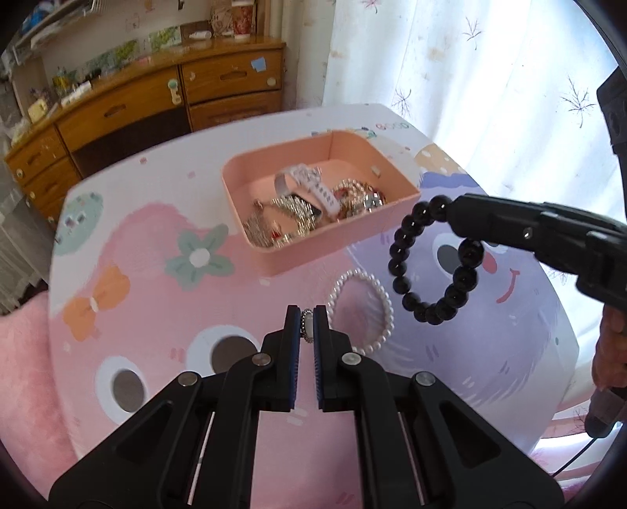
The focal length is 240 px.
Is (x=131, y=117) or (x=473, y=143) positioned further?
(x=131, y=117)

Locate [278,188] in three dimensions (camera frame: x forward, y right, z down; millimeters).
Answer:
(254, -31, -61)

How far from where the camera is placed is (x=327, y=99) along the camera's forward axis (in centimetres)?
50.8

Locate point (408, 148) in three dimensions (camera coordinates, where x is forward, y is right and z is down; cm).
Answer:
(36.4, 17.4, -16.7)

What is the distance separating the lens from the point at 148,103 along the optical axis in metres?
0.554

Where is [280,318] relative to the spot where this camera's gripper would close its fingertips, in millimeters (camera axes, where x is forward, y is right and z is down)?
(68, -23, 28)

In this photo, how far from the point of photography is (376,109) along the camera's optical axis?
44.2 cm

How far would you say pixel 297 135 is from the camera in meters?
0.350

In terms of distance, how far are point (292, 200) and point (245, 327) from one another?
0.137 m

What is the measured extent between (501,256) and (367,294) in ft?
0.724

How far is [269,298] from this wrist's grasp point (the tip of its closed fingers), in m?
0.085

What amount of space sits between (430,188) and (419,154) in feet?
0.286

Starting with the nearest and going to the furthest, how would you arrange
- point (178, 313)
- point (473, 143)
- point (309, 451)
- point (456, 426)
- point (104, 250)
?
1. point (456, 426)
2. point (309, 451)
3. point (178, 313)
4. point (104, 250)
5. point (473, 143)

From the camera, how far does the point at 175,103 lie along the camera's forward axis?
0.604 metres

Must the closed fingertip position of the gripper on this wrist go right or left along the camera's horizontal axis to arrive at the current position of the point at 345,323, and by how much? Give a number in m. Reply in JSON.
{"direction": "right", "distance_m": 0.033}

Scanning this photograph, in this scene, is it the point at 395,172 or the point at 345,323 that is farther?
the point at 395,172

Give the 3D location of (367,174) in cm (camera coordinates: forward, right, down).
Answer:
(29.3, 7.7, -9.2)

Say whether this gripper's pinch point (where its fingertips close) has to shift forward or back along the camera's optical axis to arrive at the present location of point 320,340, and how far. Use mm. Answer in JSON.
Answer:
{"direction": "back", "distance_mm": 39}

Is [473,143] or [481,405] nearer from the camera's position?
[481,405]

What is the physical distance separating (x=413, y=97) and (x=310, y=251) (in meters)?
0.405

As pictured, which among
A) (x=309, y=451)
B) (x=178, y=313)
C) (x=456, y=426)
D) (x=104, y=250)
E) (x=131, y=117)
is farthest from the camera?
(x=131, y=117)

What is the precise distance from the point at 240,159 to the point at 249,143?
10.4cm

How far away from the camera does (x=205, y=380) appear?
0.233 feet

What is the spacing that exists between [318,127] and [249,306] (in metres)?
0.309

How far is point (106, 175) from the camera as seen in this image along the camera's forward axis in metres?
0.281

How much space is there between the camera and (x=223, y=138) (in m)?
0.335

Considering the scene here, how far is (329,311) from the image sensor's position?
0.668 ft
